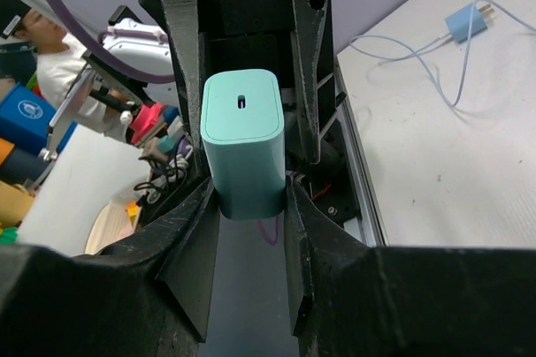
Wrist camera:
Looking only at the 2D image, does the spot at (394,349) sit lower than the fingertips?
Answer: Yes.
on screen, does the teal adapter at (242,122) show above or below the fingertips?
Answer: In the picture, the teal adapter at (242,122) is above the fingertips.
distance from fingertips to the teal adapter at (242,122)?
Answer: 4.4 centimeters, roughly.
